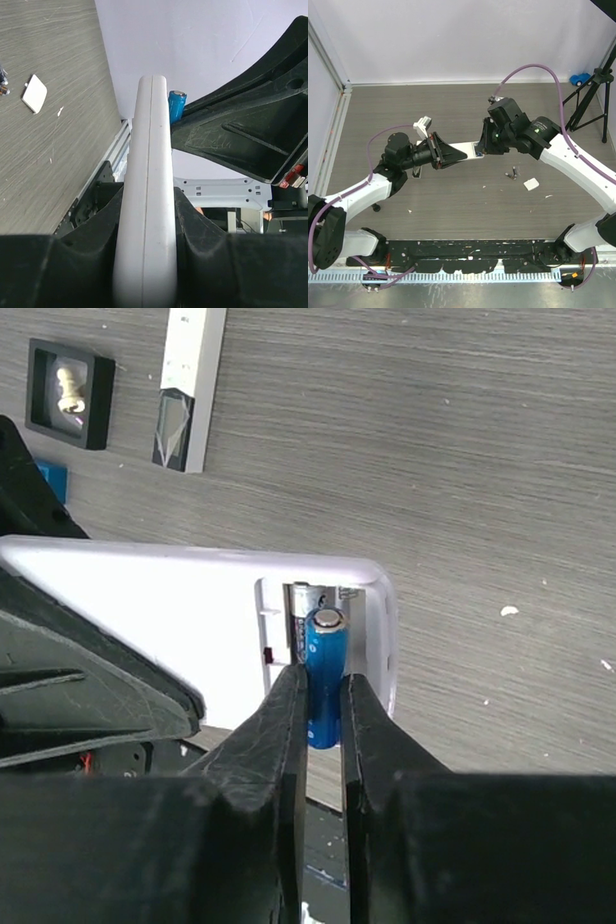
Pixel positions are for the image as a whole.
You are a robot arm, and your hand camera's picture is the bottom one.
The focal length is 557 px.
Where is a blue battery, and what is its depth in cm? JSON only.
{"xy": [325, 674], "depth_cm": 13.4}
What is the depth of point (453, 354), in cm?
32.2
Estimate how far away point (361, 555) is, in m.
0.375
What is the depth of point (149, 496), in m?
0.437
